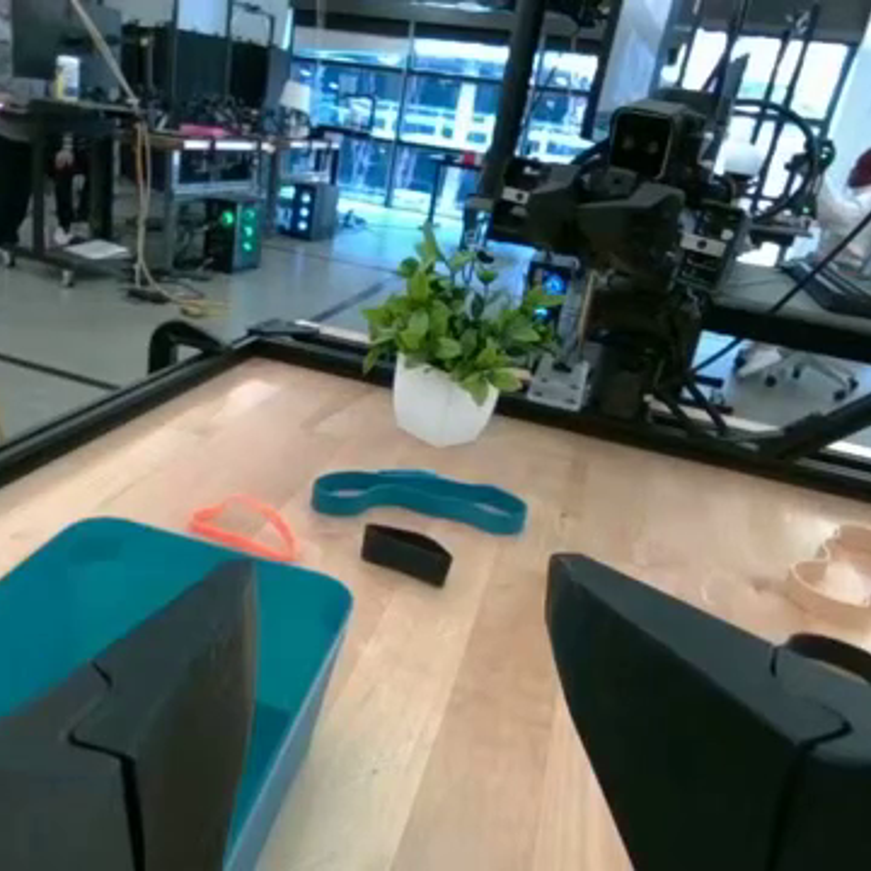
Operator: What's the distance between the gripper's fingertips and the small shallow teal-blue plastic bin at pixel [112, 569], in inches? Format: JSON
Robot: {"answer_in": 10.0}
